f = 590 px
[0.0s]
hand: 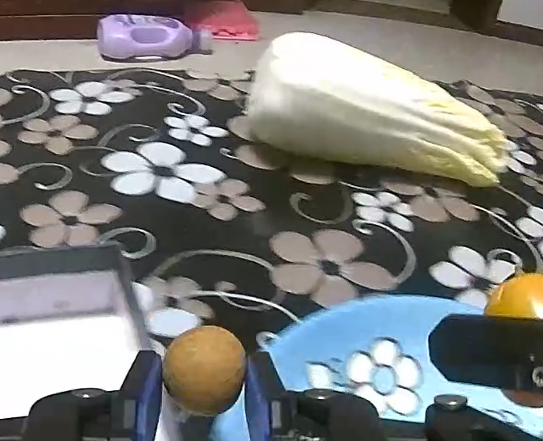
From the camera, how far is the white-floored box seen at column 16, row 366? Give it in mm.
244 mm.

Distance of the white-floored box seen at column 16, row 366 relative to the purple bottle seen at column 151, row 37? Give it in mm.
1474 mm.

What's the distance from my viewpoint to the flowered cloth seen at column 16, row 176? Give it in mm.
358 mm.

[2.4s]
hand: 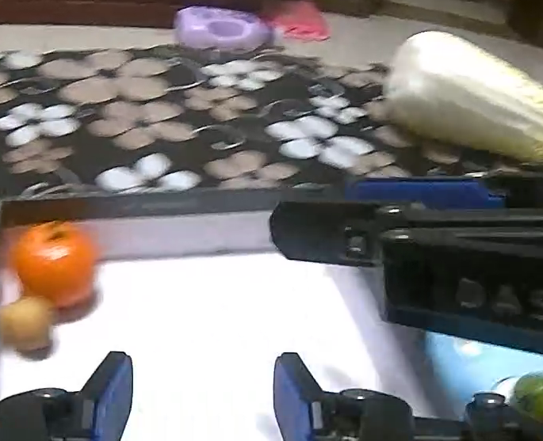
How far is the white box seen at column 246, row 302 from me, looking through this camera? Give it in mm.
300 mm.

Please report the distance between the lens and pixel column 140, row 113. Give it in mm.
436 mm.

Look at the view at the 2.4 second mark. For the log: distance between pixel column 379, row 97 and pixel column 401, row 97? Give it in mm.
79 mm.

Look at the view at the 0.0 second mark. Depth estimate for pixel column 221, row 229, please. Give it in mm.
357 mm.

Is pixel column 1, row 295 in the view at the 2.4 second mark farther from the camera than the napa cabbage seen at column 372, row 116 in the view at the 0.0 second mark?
No.

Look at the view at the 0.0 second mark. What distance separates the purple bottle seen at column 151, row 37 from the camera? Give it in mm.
1581 mm.

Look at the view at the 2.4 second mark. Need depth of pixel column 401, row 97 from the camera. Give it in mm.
464 mm.

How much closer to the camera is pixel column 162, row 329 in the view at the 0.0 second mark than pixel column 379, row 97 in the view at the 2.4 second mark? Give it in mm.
260 mm.

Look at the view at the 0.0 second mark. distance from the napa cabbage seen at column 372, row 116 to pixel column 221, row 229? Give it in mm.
135 mm.

